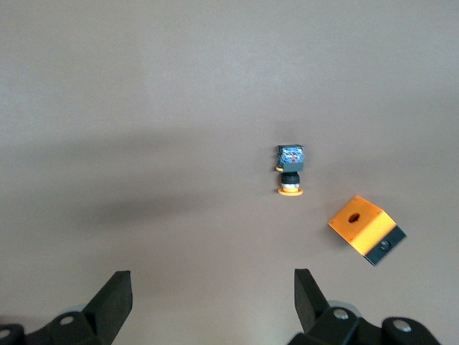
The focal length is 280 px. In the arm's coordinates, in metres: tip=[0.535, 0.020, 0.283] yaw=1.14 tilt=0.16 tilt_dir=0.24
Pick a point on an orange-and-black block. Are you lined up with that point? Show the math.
Orange-and-black block: pixel (364, 228)
Going straight down, the gripper lands at: (205, 170)
Error right in the picture ≈ 0.233 m
Error up in the picture ≈ -0.082 m
Picture right, in the arm's axes = (cos(yaw), sin(yaw)) = (cos(1.14), sin(1.14)) = (0.418, 0.909)
Picture up, in the arm's axes = (-sin(yaw), cos(yaw)) = (-0.909, 0.418)
Move = error right · picture right + error up · picture up = 0.233 · (0.418, 0.909) + (-0.082) · (-0.909, 0.418) = (0.172, 0.178) m
Goal = tip + move = (0.535, 0.020) + (0.172, 0.178) = (0.707, 0.198) m
Distance to move = √(0.172² + 0.178²) = 0.248 m
Lined up (within 0.02 m)? 0.248 ≥ 0.02, so no
